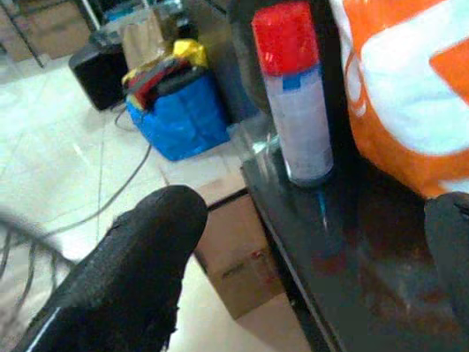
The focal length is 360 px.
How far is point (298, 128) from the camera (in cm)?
38.2
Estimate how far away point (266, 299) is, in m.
0.889
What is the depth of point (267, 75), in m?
0.349
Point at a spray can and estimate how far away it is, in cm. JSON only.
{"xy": [294, 91], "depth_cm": 35.3}
